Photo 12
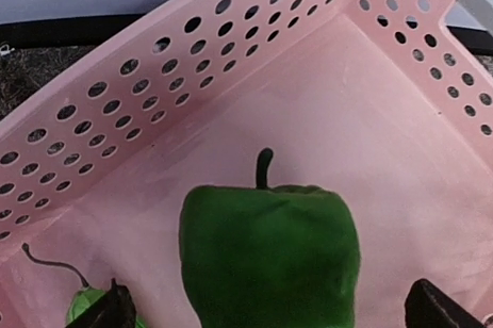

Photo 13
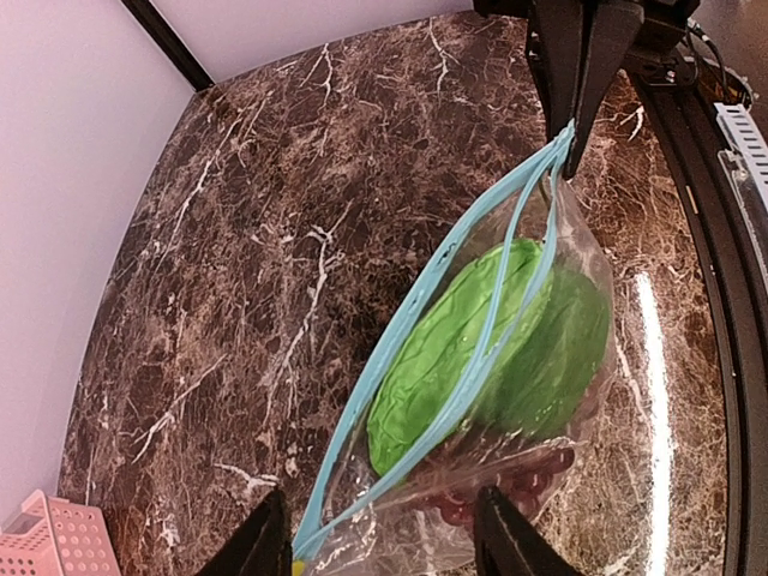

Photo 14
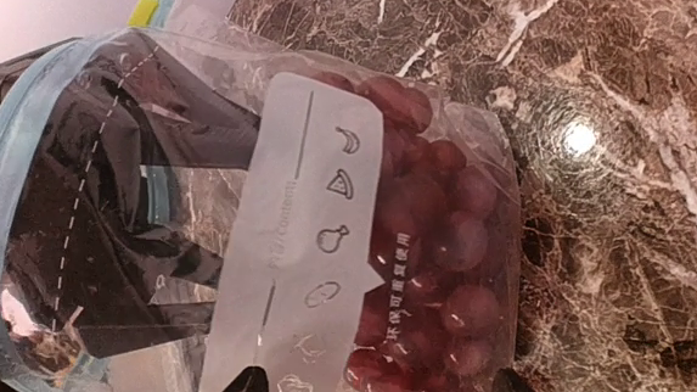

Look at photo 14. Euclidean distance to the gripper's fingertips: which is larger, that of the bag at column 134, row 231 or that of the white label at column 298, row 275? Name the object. bag
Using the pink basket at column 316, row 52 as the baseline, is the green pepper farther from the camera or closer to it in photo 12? closer
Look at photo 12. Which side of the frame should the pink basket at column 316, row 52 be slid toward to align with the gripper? left
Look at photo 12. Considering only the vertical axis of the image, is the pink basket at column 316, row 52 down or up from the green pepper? up
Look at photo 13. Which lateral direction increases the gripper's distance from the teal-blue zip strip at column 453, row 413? left
